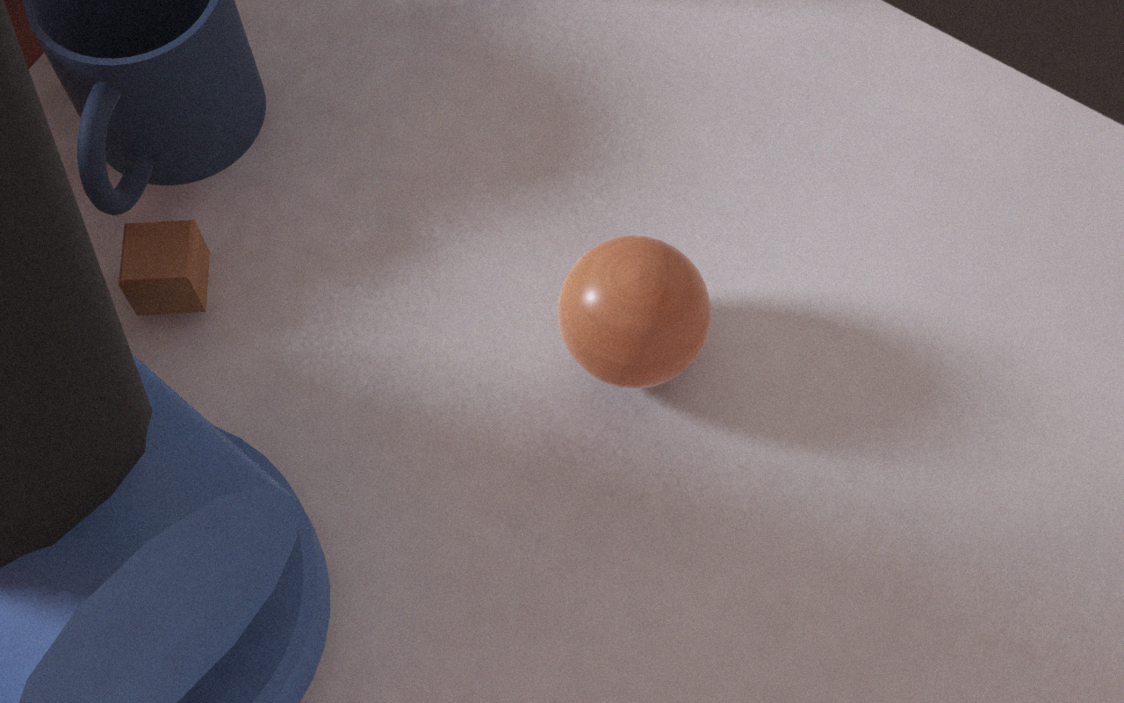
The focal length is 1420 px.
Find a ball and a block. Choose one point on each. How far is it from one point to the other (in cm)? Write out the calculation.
Ball: pixel (634, 312), depth: about 49.9 cm
Block: pixel (164, 267), depth: about 54.1 cm
Gap across the image: about 17.8 cm
Depth gap = 54.1 - 49.9 = 4.2 cm
Total distance = sqrt(gap across the image^2 + depth gap^2) = sqrt(17.8^2 + 4.2^2) = 18.3 cm
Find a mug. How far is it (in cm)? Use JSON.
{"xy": [154, 94], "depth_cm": 53.6}
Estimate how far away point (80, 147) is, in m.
0.519
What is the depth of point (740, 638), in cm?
50.2
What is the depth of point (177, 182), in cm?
58.8
